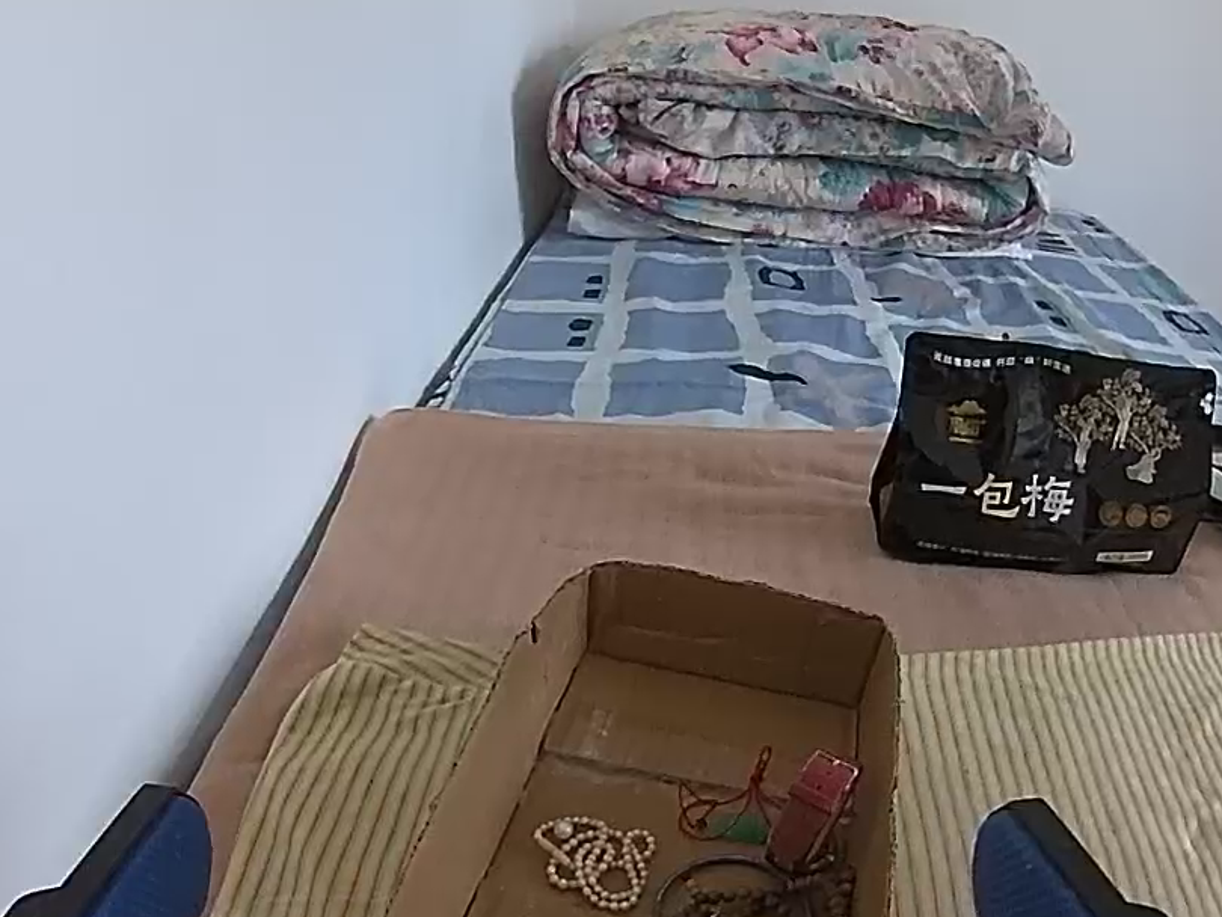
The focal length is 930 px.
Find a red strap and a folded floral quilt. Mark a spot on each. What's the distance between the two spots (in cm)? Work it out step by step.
Red strap: at (819, 804), depth ≈ 36.2 cm
Folded floral quilt: at (807, 130), depth ≈ 117.4 cm
Offset across the image ≈ 70.5 cm
Depth offset = 117.4 − 36.2 = 81.2 cm
Total distance = √(offset across the image² + depth offset²) = √(70.5² + 81.2²) = 107.5 cm
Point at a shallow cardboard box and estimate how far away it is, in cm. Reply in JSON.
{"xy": [482, 754], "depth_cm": 39.4}
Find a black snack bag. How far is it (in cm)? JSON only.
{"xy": [1044, 477], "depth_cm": 56.2}
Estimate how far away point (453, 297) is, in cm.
96.4
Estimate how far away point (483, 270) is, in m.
1.088
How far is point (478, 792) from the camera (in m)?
0.390
